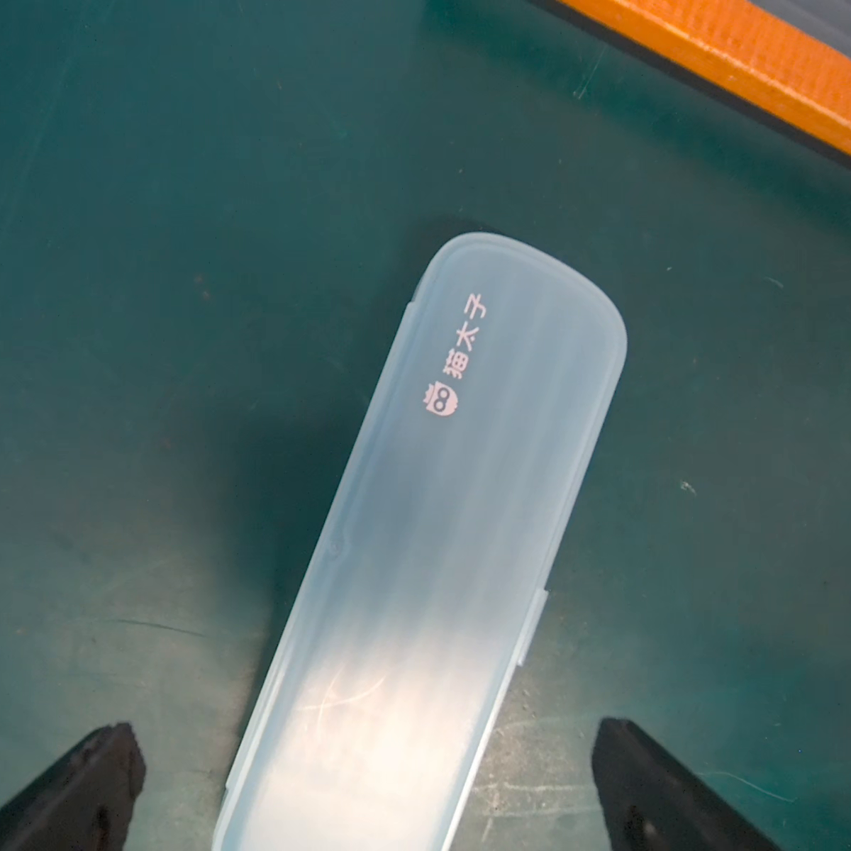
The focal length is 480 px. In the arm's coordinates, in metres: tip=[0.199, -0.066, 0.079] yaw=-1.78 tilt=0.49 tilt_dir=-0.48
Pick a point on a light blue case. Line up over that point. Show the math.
Light blue case: at (420, 601)
Going straight down, the gripper lands at: (339, 617)
Offset right in the picture ≈ 0.028 m
Offset up in the picture ≈ 0.004 m
Picture right, in the arm's axes = (cos(yaw), sin(yaw)) = (cos(-1.78), sin(-1.78)) = (-0.208, -0.978)
Picture up, in the arm's axes = (-sin(yaw), cos(yaw)) = (0.978, -0.208)
Move = offset right × picture right + offset up × picture up = 0.028 × (-0.208, -0.978) + 0.004 × (0.978, -0.208) = (-0.002, -0.028) m
New position = tip + move = (0.199, -0.066) + (-0.002, -0.028) = (0.197, -0.094) m
Distance to move = √((-0.002)² + (-0.028)²) = 0.028 m
Lined up already (within 0.02 m)? 0.028 ≥ 0.02, so no
